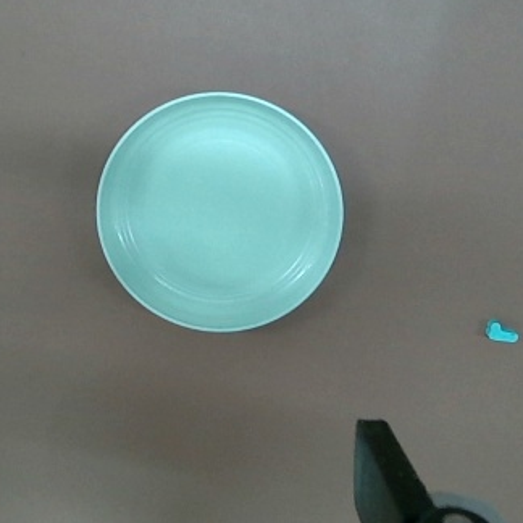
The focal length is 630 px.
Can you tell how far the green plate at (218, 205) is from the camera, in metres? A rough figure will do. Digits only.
0.52
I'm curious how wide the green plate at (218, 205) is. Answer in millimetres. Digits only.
197
